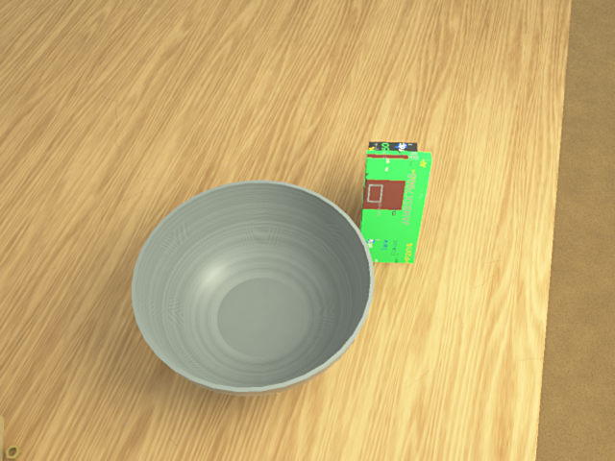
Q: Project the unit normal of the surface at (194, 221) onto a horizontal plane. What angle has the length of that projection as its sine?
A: About 72 deg
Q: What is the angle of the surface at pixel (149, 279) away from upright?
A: About 17 deg
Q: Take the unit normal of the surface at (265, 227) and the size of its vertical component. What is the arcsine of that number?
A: About 34 deg
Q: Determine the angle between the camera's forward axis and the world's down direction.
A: About 34 deg
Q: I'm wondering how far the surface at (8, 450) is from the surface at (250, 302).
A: About 9 inches
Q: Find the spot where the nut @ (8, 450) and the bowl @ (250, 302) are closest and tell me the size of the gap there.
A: About 5 inches
